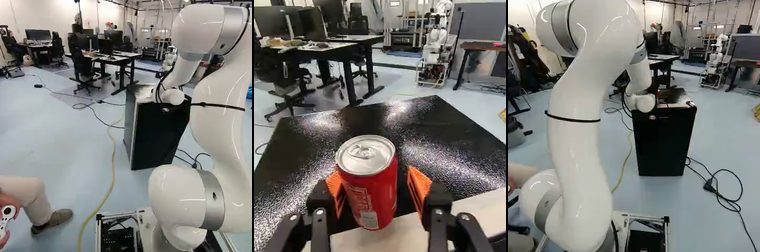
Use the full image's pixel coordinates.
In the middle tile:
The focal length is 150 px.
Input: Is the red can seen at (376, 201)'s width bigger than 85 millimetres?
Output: no
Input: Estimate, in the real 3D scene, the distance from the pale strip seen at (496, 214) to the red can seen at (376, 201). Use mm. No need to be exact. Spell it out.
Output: one hundred sixty-five millimetres
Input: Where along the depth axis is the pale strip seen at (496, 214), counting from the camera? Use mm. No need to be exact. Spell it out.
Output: one hundred ninety-six millimetres
